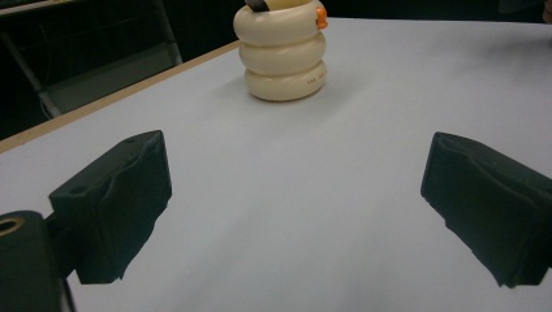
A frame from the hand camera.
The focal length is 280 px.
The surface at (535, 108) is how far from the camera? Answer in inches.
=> 10.6 inches
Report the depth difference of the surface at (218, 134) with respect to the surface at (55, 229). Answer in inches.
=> 9.5 inches
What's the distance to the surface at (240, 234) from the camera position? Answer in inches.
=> 7.6 inches
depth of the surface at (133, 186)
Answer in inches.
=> 3.0 inches
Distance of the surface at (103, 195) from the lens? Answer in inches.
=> 2.6 inches
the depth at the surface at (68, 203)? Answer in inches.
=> 2.4 inches
